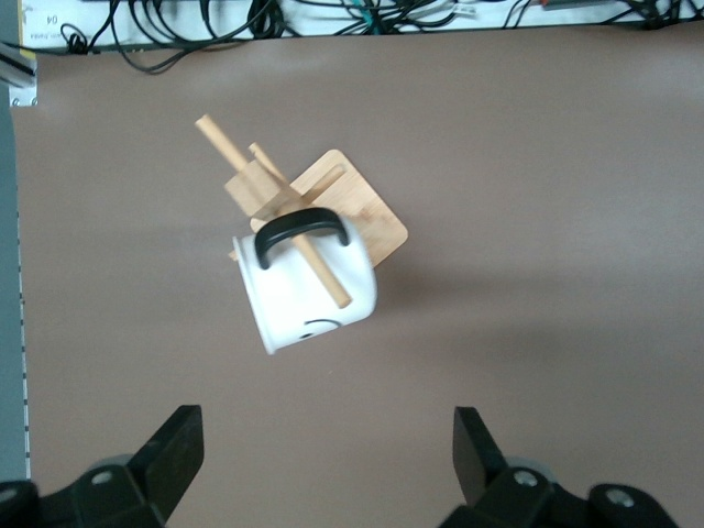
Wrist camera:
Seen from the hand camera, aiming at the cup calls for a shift up.
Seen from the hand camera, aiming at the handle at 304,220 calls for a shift up.
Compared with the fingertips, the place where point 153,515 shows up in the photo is lower.
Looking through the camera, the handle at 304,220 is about 10.6 inches away.
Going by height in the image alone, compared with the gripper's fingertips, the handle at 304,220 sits higher.
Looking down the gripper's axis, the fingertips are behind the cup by 5.5 inches.
